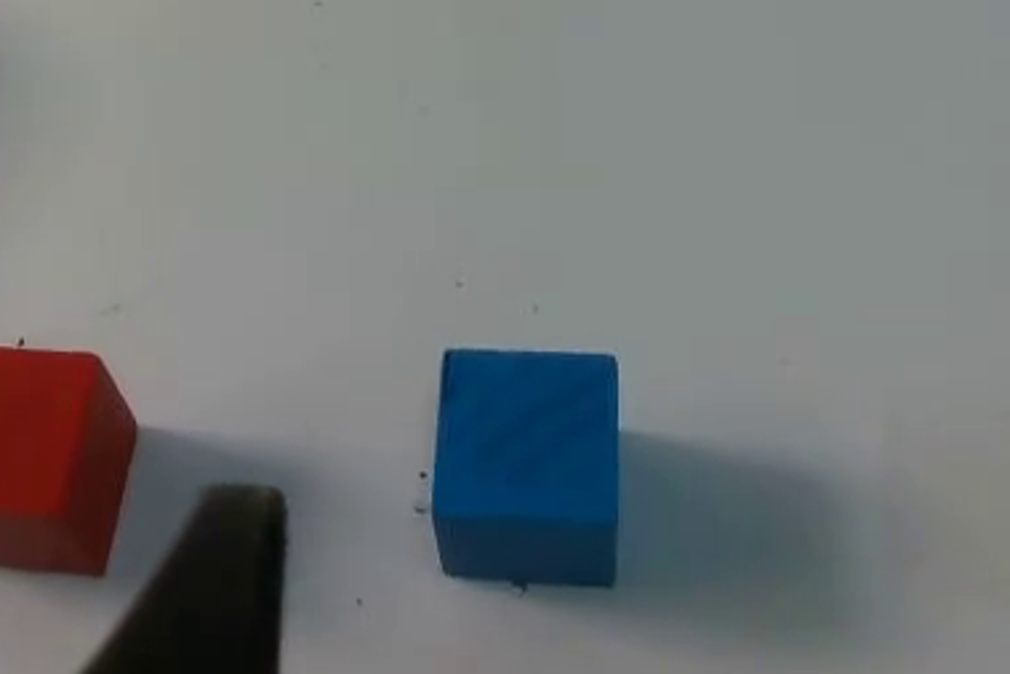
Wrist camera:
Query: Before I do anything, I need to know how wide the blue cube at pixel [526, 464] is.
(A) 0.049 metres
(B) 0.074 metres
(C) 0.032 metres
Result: A
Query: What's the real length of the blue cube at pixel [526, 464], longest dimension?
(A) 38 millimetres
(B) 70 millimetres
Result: B
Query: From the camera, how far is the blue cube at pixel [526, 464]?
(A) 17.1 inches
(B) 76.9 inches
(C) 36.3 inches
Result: A
